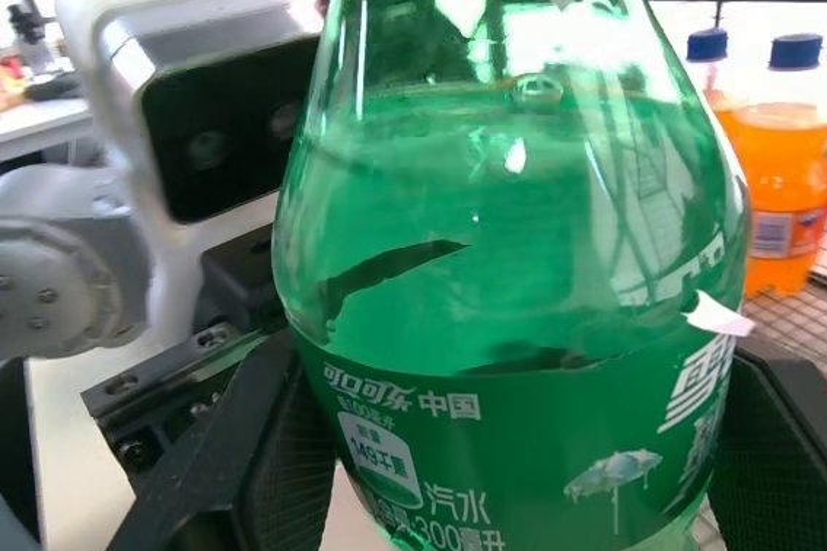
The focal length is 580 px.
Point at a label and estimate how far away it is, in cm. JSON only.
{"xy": [546, 468], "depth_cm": 6.0}
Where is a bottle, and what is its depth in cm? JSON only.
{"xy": [779, 133], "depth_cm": 31.6}
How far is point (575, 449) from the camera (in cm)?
5.9
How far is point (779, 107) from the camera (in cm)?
31.3
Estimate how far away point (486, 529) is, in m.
0.065
